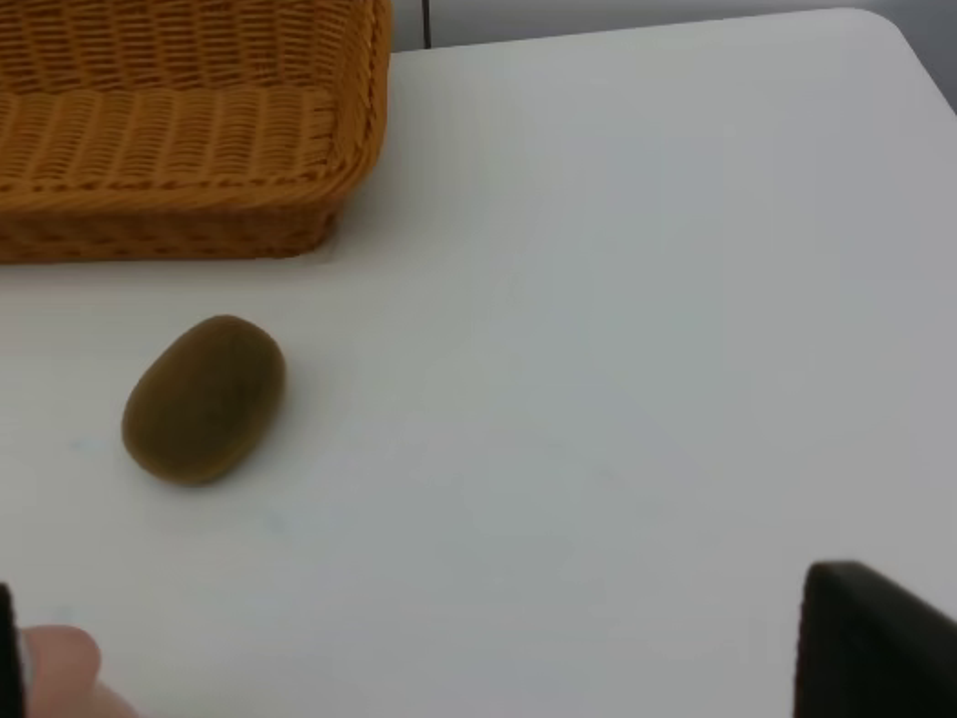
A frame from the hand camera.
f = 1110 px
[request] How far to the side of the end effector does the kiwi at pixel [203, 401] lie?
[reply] left by 2.5 inches
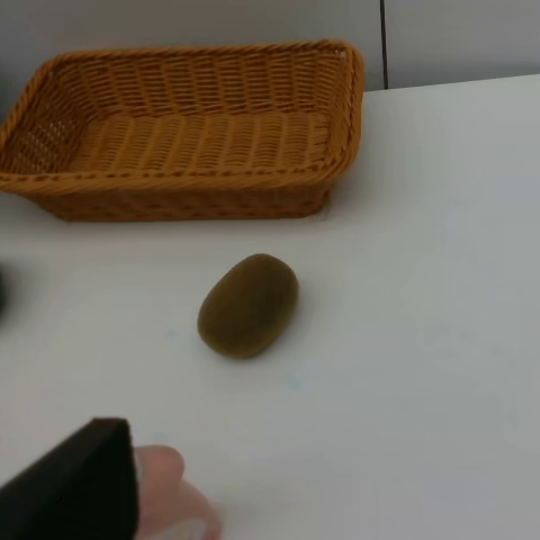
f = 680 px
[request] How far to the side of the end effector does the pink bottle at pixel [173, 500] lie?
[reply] left by 3.5 inches
